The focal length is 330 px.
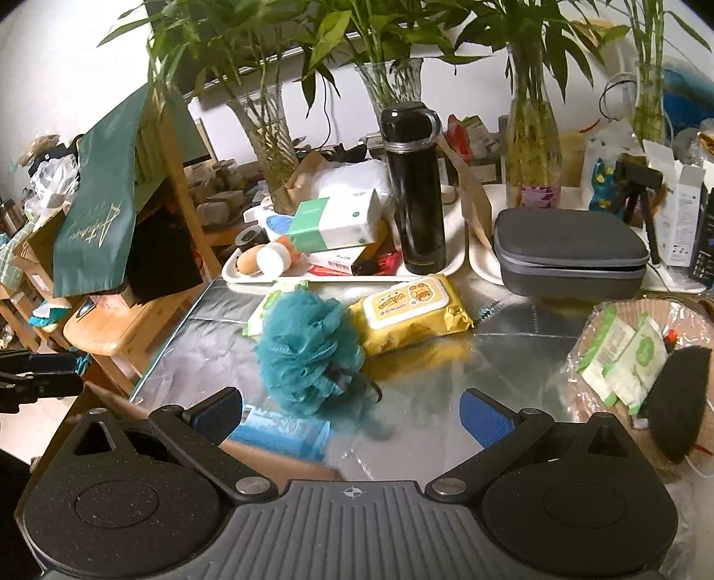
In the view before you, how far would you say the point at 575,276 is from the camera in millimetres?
320

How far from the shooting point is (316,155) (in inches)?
25.58

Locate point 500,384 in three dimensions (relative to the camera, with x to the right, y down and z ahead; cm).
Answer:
(16.0, 8.0, 33.4)

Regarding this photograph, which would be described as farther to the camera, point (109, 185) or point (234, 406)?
point (109, 185)

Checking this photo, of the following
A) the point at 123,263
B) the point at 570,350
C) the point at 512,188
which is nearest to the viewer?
the point at 570,350

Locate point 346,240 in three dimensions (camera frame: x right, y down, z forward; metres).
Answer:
(-0.010, -0.105, 0.495)

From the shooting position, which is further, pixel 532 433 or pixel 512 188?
pixel 512 188

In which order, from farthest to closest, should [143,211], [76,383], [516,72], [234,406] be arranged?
[143,211], [516,72], [76,383], [234,406]

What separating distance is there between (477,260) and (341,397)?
0.27 metres

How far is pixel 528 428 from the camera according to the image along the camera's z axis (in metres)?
0.08

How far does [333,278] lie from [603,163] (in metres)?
0.48

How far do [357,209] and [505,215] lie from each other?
215mm

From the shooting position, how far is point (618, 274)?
296mm

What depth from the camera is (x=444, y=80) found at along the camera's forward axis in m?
0.80

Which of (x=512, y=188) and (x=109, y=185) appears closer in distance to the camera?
(x=512, y=188)

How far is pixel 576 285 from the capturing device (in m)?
0.33

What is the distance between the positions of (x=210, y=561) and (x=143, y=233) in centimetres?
86.0

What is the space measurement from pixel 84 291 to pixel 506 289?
94.7 centimetres

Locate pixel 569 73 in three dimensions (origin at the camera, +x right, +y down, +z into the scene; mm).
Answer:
(622, -682, 627)

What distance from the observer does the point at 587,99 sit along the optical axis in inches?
25.57

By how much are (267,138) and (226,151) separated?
0.78 metres

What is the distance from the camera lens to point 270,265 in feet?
1.74

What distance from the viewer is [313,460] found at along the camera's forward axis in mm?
314
